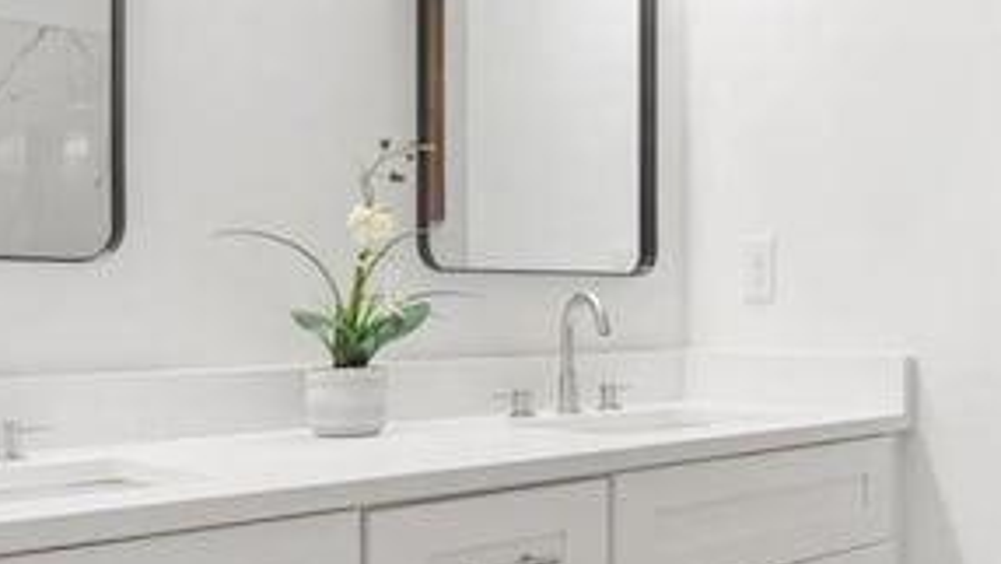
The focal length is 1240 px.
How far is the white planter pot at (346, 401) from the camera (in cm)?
176.9
